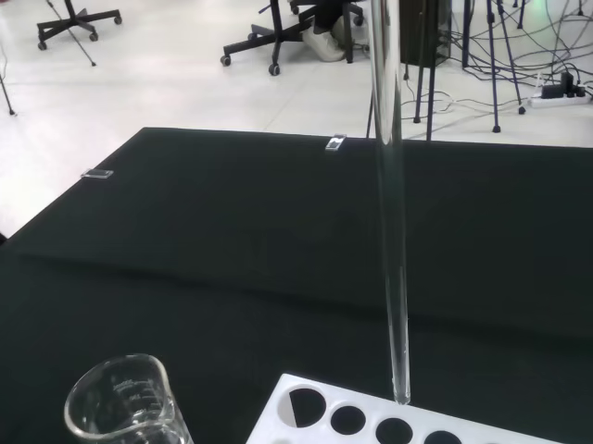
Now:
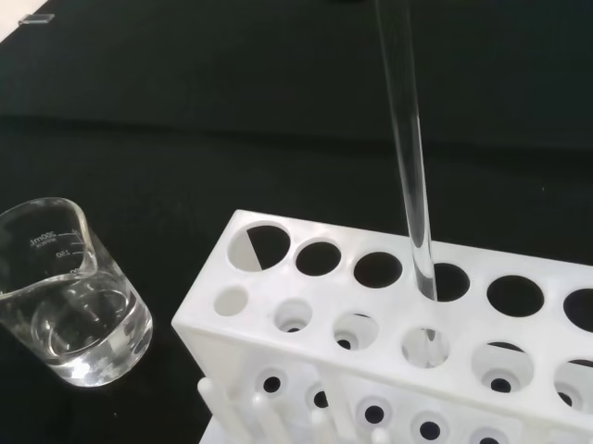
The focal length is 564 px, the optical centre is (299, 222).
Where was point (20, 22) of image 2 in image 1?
[83, 175]
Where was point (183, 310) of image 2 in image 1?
out of view
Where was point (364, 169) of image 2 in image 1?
[376, 333]
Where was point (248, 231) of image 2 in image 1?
[291, 392]
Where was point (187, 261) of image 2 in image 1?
[227, 405]
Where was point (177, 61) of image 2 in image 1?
[219, 223]
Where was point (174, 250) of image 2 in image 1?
[216, 394]
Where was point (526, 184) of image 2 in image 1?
[508, 357]
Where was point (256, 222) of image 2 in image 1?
[298, 385]
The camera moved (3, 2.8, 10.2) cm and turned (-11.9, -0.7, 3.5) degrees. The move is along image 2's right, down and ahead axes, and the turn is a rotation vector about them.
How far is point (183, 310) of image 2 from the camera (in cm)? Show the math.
Same point in image 1: out of view, so can't triangulate
Depth ≈ 25.5 cm
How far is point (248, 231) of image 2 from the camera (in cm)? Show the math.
Same point in image 1: (291, 392)
Lens distortion: small
Corrected for the turn = (291, 392) rotated by (11.9, 0.7, -3.5) degrees = (305, 270)
Parallax in x = 305 - 248 = 57 px
Pixels from centre = 305 - 299 = 6 px
Depth = (focal length · move right - pixels from centre · move ahead) / parallax = (564 · 3 - 6 · 10.2) / 57 = (1692 - 61.2) / 57 = 1630.8 / 57 = 28.6 cm
